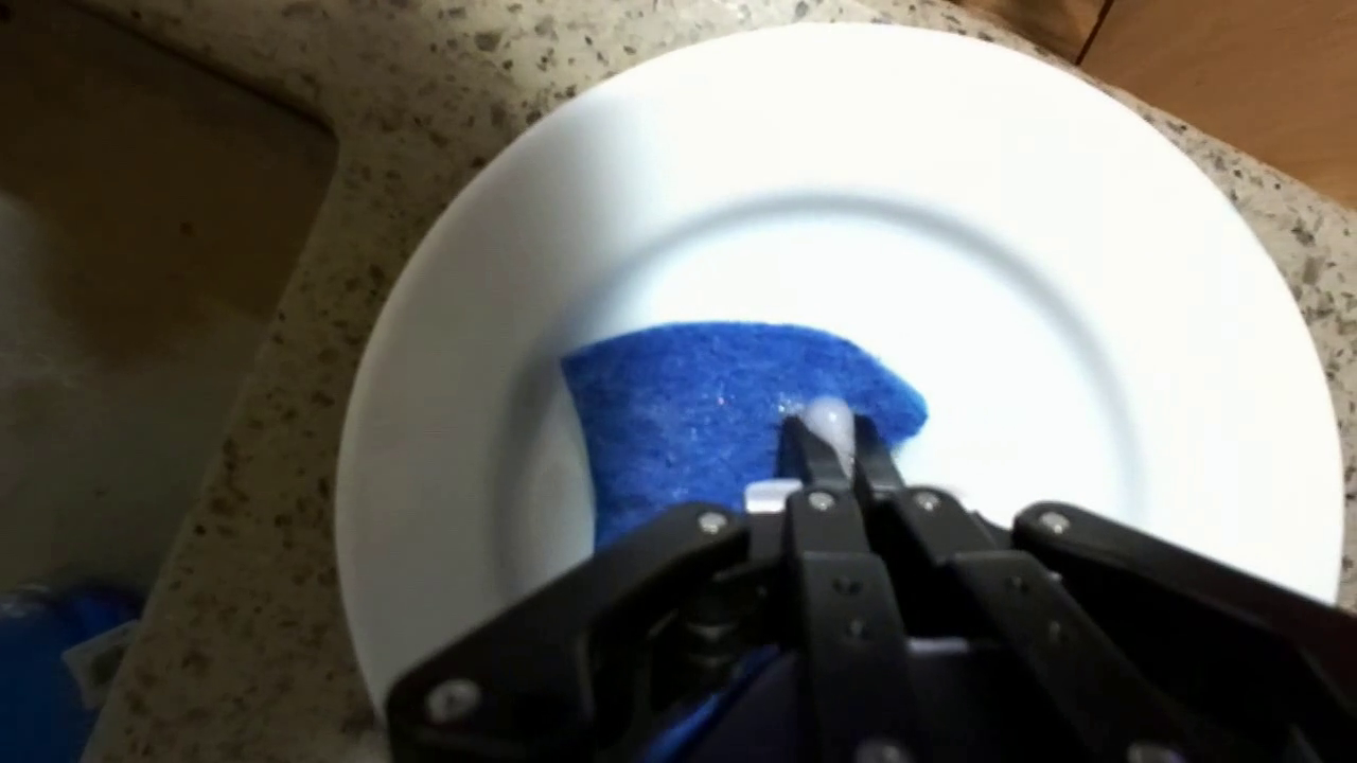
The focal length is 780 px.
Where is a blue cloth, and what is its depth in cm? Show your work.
Location: (680, 412)
Edges: (588, 448), (880, 363)
Size in the image = √((880 - 588)² + (448 - 363)²) = 304 px
Actual size ≈ 6.9 cm
Distance from the camera = focal length · actual size / size in the image = 780 · 6.9 / 304 = 17.7 cm
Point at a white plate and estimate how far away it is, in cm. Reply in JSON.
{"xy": [848, 118], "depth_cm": 16.6}
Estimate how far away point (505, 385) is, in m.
0.17
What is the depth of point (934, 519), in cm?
12.3
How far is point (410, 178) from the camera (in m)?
0.18
